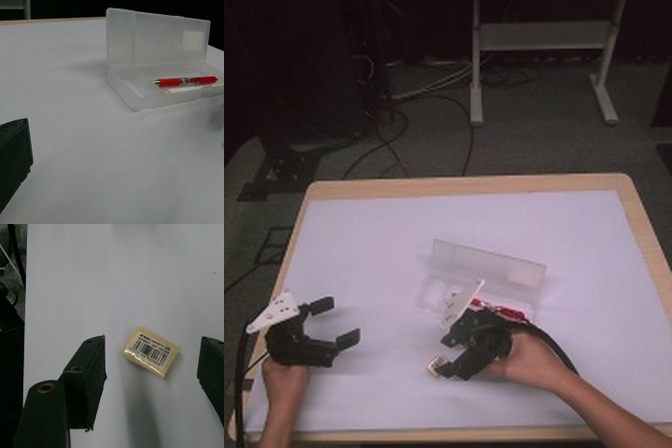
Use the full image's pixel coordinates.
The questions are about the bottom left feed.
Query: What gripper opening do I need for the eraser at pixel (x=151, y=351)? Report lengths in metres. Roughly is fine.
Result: 0.03 metres
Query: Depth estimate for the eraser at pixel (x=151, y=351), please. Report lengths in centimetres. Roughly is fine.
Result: 13 centimetres
